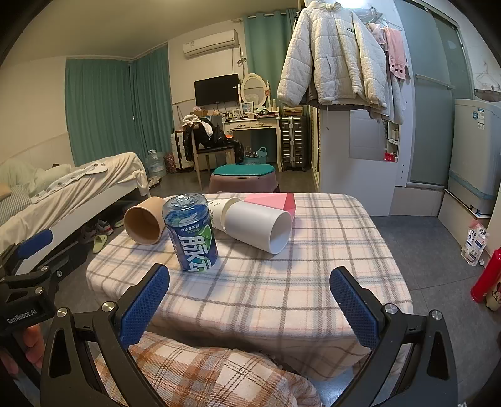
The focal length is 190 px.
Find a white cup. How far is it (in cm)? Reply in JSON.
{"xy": [261, 226], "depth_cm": 28.8}
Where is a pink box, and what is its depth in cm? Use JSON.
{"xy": [281, 201], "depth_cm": 35.7}
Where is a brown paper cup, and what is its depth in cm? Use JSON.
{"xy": [143, 221], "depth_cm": 40.4}
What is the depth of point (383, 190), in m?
1.184
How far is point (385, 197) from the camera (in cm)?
120.5
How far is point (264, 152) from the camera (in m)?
2.164
